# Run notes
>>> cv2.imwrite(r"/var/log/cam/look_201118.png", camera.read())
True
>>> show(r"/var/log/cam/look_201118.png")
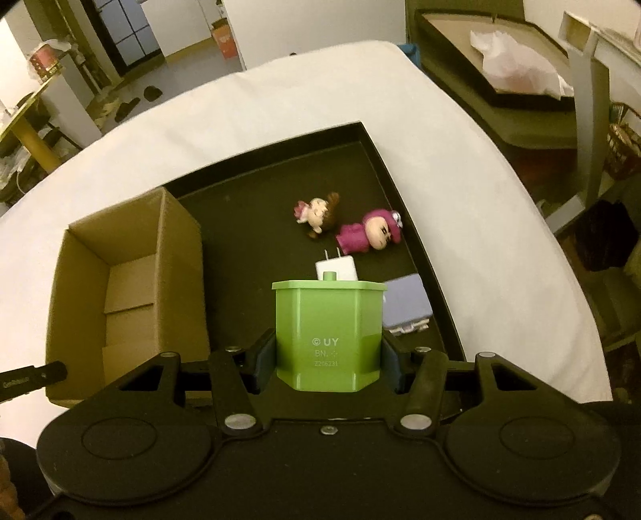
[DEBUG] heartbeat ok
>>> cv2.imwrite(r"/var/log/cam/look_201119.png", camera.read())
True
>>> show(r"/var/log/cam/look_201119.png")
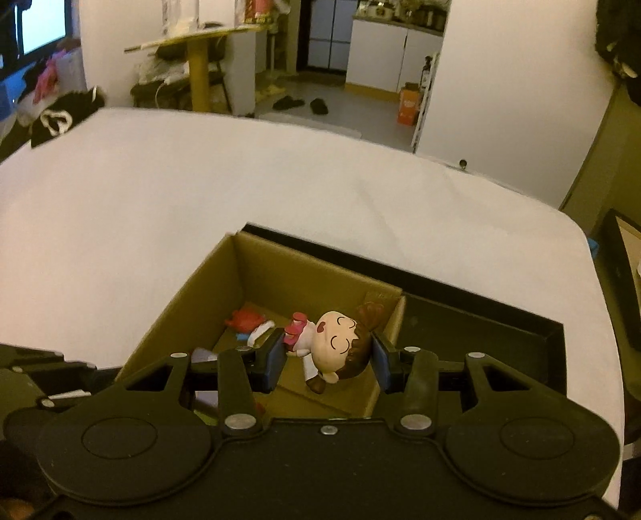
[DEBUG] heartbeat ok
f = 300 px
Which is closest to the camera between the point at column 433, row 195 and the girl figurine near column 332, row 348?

The girl figurine near column 332, row 348

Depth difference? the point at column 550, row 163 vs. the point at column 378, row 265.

0.829 metres

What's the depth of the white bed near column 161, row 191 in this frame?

0.425 metres

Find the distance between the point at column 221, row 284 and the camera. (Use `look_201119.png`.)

0.241 metres

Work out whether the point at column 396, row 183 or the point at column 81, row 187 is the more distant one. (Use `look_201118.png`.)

The point at column 81, row 187

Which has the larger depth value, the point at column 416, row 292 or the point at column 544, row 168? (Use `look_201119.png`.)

The point at column 544, row 168

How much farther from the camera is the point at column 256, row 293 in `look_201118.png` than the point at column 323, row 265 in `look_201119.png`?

0.068 metres

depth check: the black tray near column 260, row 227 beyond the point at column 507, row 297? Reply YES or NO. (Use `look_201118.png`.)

YES

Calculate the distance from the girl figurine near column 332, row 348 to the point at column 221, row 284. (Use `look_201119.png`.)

0.156 metres

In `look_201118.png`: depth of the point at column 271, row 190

0.340 metres

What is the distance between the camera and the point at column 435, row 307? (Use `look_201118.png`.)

0.247 metres

